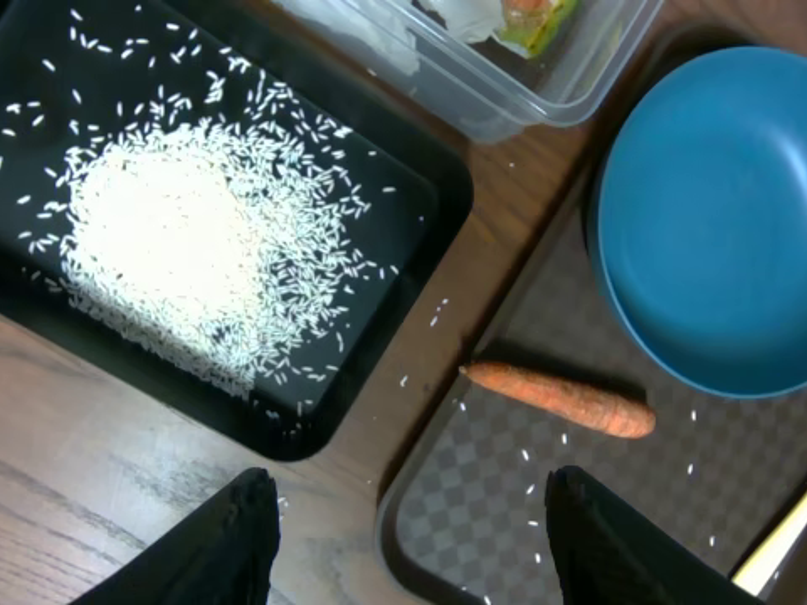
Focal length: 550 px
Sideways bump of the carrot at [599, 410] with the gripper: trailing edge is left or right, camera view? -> left
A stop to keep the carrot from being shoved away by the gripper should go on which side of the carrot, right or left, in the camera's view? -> right
